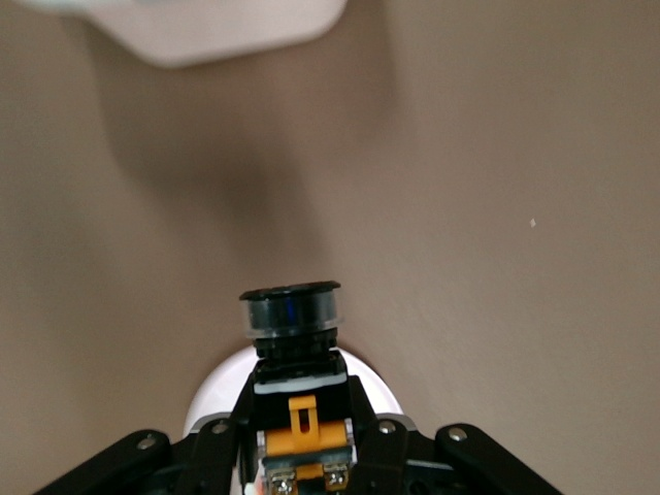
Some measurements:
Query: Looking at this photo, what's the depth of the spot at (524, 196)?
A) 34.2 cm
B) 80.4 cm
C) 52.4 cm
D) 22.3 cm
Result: A)
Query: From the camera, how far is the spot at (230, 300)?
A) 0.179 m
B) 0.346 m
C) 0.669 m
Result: B)
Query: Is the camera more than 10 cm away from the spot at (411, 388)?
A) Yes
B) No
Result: A)
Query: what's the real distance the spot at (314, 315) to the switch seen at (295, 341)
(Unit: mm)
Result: 10 mm
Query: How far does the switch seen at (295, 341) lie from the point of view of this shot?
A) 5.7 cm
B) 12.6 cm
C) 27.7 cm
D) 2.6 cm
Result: B)
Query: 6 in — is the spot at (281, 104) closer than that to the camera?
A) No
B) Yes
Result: A)
